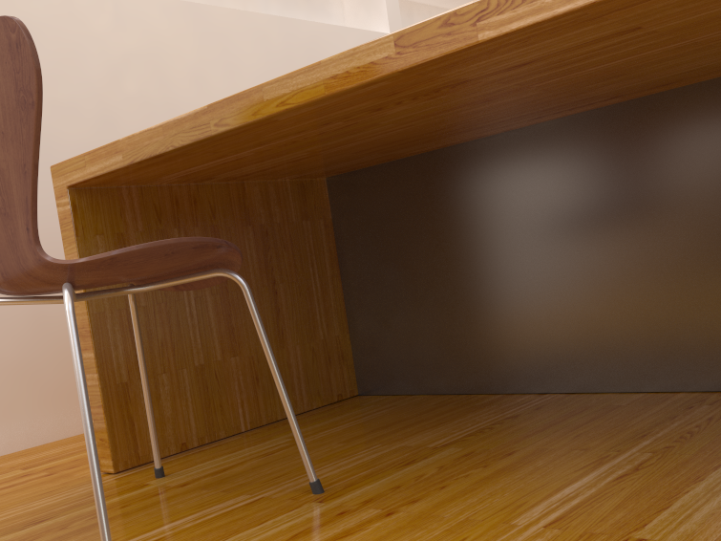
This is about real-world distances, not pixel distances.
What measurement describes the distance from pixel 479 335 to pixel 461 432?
0.39m

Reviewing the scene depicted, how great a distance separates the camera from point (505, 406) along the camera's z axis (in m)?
1.72

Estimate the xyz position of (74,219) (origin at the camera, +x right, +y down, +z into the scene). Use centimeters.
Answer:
(-55, -10, 160)

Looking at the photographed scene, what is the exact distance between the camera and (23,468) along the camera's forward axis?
181 cm

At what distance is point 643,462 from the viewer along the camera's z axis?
3.87ft

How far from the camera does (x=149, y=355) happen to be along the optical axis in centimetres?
169

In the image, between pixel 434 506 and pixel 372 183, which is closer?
pixel 434 506

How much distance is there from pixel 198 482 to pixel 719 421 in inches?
33.9

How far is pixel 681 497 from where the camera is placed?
1.00 metres

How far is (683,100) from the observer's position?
5.12 ft

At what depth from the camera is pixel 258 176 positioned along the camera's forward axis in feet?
6.23

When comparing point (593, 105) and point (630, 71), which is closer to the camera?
point (630, 71)

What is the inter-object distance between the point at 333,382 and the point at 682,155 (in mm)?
961

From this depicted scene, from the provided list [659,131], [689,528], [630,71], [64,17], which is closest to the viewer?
[689,528]

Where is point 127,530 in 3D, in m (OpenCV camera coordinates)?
(-0.34, 0.38, 1.20)

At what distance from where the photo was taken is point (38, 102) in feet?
3.33

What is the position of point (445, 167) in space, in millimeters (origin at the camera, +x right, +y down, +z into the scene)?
(189, -228, 1908)

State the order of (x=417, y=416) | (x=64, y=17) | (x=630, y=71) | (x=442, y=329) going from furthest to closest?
(x=64, y=17), (x=442, y=329), (x=417, y=416), (x=630, y=71)

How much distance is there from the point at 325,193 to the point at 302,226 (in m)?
0.13

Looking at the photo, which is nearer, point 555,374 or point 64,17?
point 555,374

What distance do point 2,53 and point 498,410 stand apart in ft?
3.66

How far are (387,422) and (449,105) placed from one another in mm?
685

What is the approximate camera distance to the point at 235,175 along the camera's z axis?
182cm
